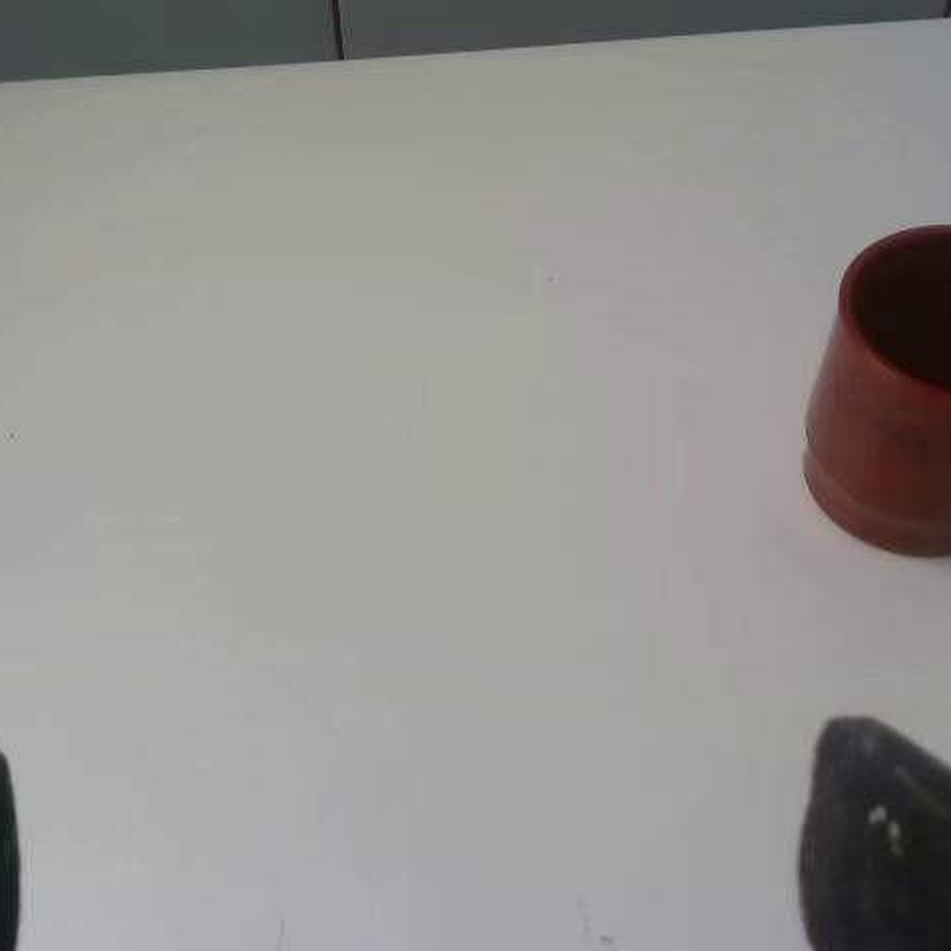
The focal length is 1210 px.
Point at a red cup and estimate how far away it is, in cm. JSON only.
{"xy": [910, 390], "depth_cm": 37.5}
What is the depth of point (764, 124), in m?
0.598
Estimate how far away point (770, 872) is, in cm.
36.9
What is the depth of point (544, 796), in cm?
38.8
